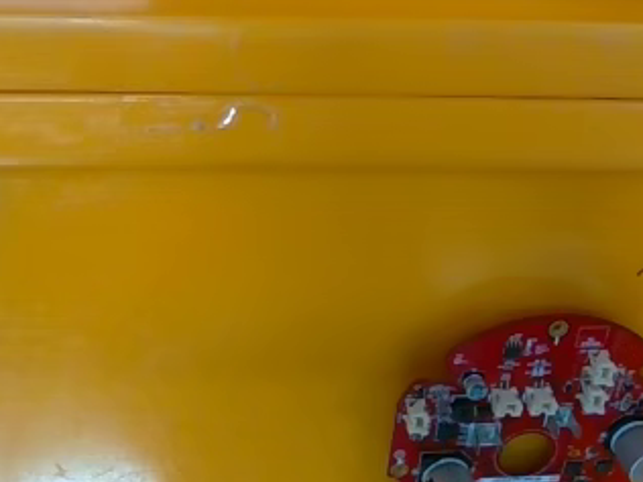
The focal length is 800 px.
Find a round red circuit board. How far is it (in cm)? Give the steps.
Pixel: (572, 383)
Edge pixels: (396, 480), (640, 374)
Size in the image = √((640 - 396)² + (480 - 374)²) = 266 px
Real size ≈ 8.4 cm
Depth = focal length × real size / size in the image = 800 × 8.4 / 266 = 25.3 cm
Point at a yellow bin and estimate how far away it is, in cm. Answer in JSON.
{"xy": [141, 94], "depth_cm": 15.7}
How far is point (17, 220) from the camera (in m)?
0.228
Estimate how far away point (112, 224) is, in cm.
23.0
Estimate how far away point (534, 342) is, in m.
0.240
